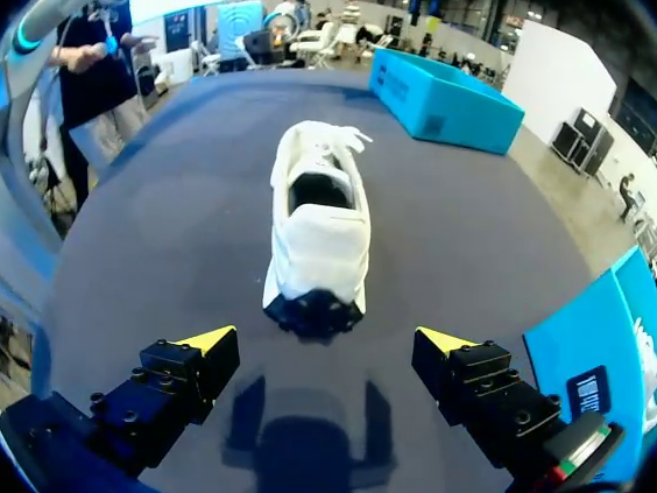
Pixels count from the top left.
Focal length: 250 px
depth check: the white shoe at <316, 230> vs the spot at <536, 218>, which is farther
The spot at <536, 218> is further away.
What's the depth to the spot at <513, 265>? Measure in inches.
It's about 10.8 inches away.
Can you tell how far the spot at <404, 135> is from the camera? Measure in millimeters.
Depth: 453 millimeters.
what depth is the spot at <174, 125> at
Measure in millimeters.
Maybe 430 millimeters.
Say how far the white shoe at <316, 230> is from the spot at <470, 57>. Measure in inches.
Best guess: 291.3 inches.
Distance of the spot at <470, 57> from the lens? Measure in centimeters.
Roughly 418.4 centimeters from the viewpoint.
